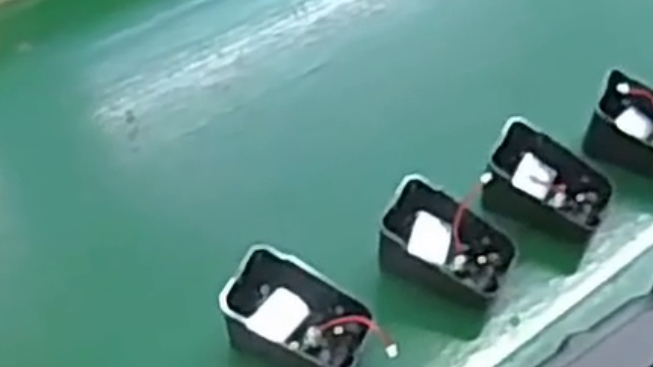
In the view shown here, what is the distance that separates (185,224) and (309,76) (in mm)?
121

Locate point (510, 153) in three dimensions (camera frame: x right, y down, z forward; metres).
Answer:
(0.100, -0.016, 0.570)

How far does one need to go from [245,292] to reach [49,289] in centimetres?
19.8

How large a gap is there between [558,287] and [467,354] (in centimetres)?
7.1

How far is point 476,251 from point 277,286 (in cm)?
10.7

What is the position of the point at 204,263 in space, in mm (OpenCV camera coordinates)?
(-74, 49, 645)

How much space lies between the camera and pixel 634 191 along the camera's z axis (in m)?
0.596

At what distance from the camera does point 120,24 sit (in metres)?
0.686

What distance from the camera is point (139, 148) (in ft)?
2.079

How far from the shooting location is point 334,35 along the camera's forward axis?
687mm

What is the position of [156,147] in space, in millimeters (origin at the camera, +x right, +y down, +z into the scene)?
(-101, -22, 631)

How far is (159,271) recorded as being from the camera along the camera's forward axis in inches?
25.41

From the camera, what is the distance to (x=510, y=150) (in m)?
0.570

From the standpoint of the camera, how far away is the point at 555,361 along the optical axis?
19.01 inches

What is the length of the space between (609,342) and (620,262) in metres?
0.084

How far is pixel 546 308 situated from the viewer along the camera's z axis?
53.7 cm

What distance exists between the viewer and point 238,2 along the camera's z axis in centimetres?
70.8
